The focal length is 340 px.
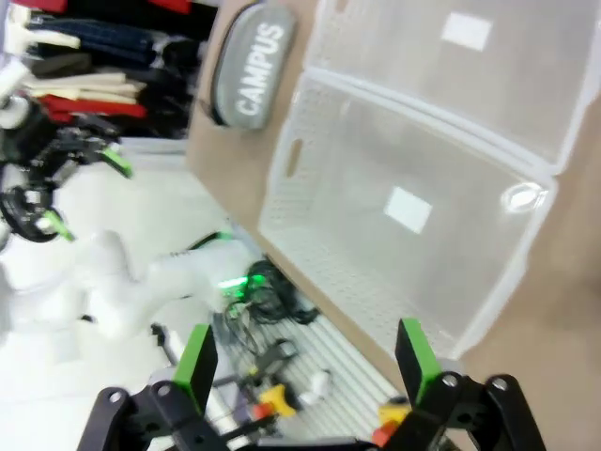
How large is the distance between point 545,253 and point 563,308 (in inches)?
2.20

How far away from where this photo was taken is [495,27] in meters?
0.26

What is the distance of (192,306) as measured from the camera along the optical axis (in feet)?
5.35

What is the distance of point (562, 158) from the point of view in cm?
18.1

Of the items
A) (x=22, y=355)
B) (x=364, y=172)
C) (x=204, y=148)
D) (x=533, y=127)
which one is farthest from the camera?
(x=22, y=355)

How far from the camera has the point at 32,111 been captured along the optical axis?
0.27 metres

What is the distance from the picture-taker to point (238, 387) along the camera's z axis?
90.2 centimetres

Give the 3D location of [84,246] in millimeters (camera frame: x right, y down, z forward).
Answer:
(-470, 33, 633)

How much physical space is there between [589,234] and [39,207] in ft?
1.69

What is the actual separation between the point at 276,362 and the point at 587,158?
0.71 m

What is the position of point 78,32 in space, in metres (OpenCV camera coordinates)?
(-0.958, -0.851, 1.052)

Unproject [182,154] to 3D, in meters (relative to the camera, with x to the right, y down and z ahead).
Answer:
(-0.714, -0.459, 1.927)

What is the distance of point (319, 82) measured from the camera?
14.47 inches

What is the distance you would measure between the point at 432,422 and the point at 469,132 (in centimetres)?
22.4

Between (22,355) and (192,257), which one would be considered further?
(22,355)

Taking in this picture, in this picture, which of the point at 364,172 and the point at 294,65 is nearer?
the point at 364,172

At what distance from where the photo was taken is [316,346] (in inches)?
27.53

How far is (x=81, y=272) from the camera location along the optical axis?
1.990ft

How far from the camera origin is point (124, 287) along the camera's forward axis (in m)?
0.61

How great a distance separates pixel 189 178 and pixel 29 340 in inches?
53.89

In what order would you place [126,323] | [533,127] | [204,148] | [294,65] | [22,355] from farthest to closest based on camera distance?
[22,355] → [204,148] → [126,323] → [294,65] → [533,127]

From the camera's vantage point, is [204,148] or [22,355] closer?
[204,148]

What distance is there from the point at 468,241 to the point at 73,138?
1.413 ft
